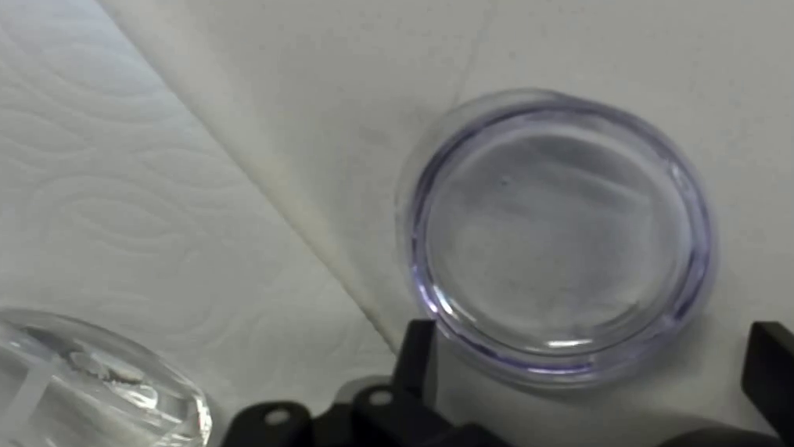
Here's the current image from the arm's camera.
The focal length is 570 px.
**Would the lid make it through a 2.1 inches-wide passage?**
Nope

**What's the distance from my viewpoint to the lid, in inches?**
~6.2 inches

